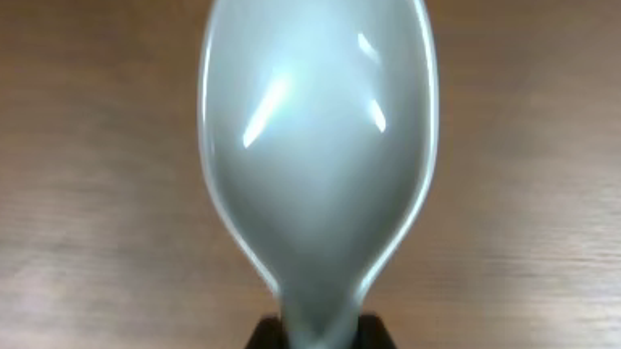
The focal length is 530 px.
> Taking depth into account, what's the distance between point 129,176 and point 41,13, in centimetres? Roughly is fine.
Going straight from point 129,176 to point 41,13 covers 5 cm.
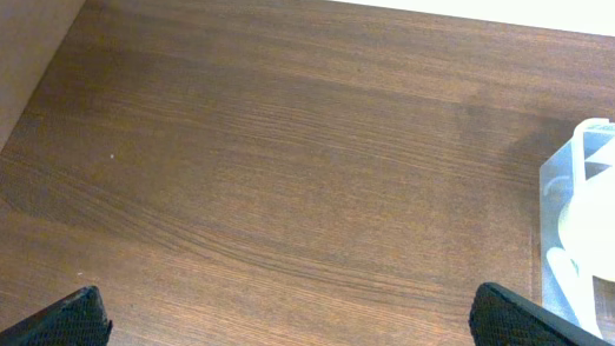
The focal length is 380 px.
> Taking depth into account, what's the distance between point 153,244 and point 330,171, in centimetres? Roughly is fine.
Going straight from point 153,244 to point 330,171 covers 24 cm.
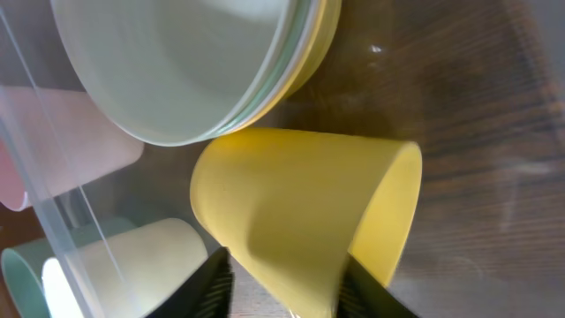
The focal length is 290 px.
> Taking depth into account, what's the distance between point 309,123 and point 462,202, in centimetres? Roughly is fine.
Going straight from point 309,123 to point 462,202 covers 8 cm.
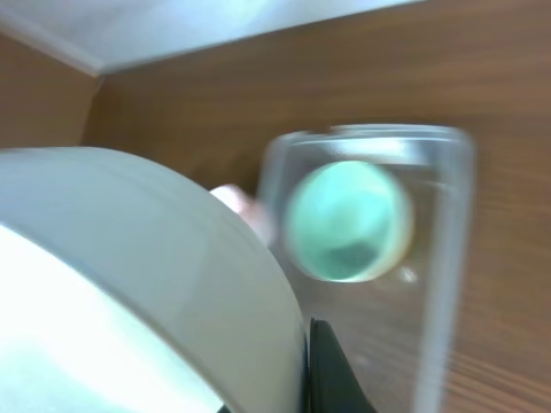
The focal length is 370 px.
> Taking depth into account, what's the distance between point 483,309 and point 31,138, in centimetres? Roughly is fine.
Going straight from point 483,309 to point 31,138 covers 91 cm.
